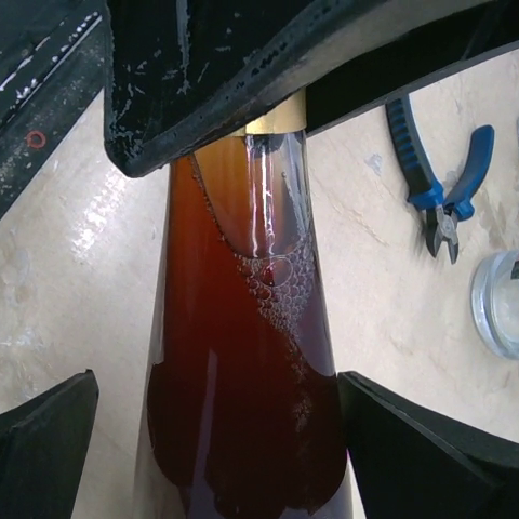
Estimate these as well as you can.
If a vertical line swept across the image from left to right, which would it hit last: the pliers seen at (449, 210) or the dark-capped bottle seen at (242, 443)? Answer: the pliers
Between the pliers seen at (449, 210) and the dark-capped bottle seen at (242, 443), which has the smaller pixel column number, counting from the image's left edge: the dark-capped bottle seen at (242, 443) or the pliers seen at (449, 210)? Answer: the dark-capped bottle
